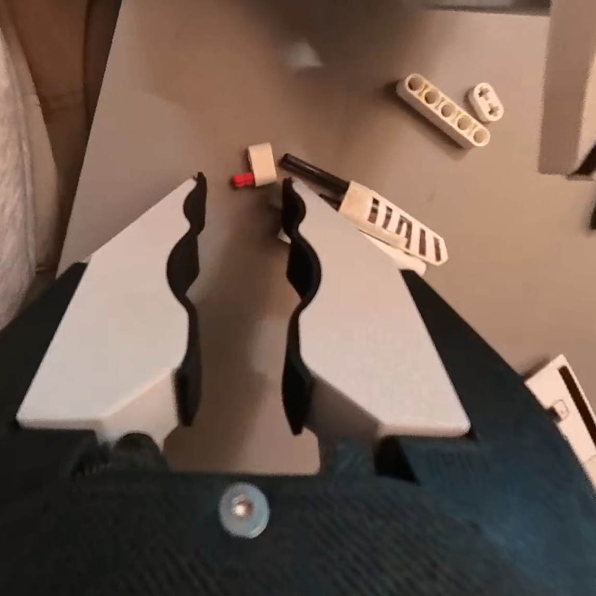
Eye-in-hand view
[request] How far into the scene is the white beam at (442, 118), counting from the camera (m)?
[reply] 0.154 meters
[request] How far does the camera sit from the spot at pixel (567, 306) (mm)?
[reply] 194 millimeters
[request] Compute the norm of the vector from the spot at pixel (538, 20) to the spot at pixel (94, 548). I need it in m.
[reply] 0.212 meters
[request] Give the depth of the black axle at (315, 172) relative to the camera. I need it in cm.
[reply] 15.2 centimeters
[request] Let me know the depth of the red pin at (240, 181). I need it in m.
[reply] 0.146 meters
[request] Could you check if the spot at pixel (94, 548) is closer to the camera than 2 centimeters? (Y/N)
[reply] N
